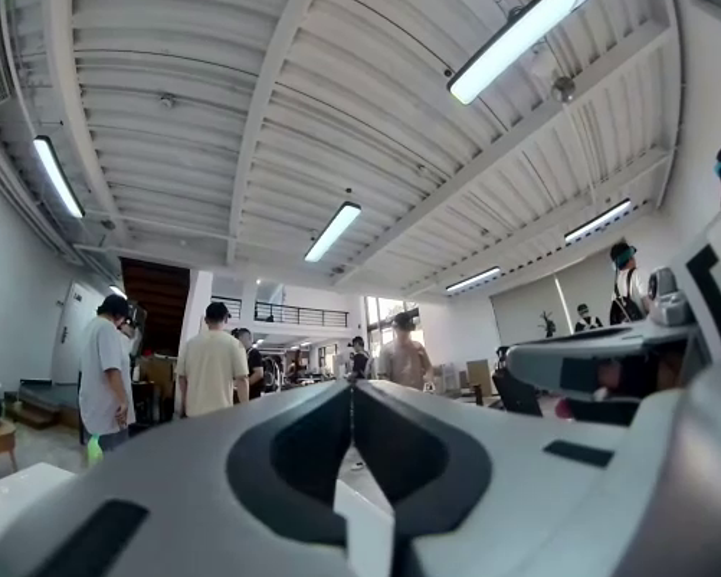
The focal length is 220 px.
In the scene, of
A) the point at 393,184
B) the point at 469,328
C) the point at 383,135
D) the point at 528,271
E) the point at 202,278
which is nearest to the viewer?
the point at 383,135

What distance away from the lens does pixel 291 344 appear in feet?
17.570

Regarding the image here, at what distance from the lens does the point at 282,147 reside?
1.577 meters

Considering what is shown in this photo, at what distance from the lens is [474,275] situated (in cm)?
383.4

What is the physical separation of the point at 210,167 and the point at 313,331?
417.0 centimetres

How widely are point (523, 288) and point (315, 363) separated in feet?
17.325

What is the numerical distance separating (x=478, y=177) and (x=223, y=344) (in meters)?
2.630

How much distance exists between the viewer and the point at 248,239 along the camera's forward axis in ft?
8.819

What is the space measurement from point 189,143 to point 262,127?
70.4cm

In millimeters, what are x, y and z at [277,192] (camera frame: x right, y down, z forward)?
(-873, -1008, 2052)

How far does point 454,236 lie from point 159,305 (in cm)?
518.9

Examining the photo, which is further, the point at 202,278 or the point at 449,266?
the point at 449,266

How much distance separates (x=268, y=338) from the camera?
5.083 metres

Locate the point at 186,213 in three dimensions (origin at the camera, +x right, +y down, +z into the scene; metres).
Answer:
(-2.121, -0.891, 2.108)

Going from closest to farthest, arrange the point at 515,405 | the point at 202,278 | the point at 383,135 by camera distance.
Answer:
the point at 515,405, the point at 383,135, the point at 202,278

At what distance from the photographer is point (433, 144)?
1.663 meters

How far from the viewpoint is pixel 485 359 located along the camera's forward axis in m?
4.601

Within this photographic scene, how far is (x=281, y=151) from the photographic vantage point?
1.615 meters

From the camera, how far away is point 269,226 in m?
2.579

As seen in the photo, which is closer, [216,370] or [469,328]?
[216,370]

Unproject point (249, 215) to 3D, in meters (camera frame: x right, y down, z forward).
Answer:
(-1.324, -0.871, 2.326)

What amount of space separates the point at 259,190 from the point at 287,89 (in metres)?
1.095

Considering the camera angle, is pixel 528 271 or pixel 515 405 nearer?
pixel 515 405
